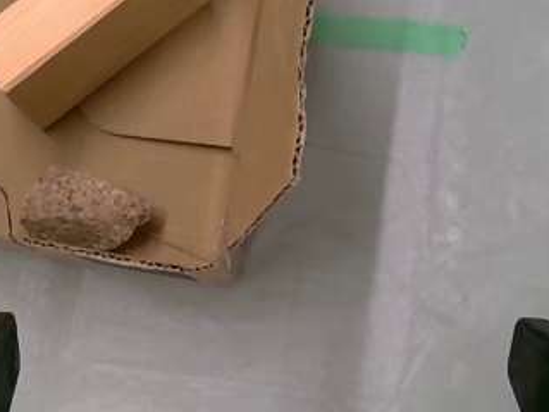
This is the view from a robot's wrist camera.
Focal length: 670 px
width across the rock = 3.9 centimetres
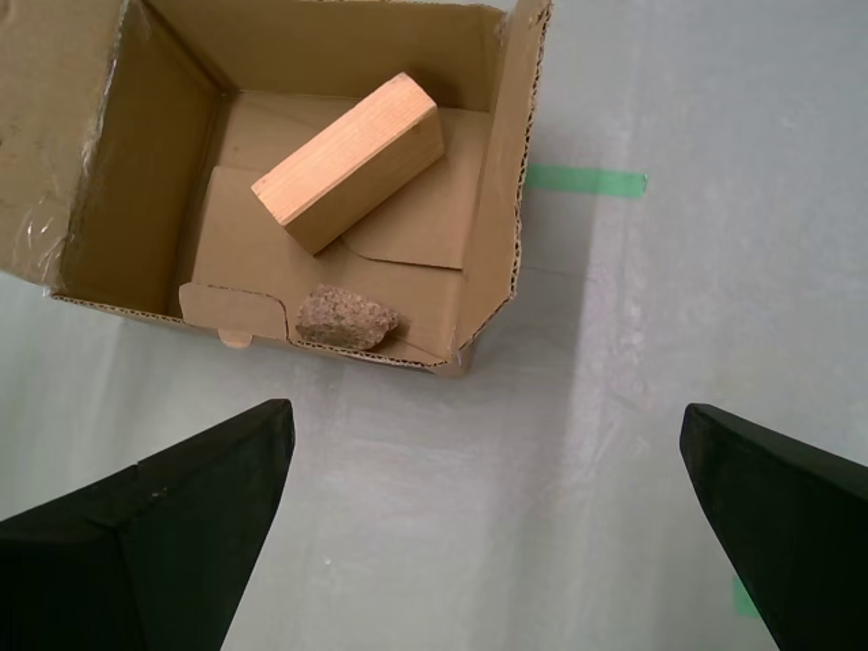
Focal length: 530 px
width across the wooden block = 6.4 centimetres
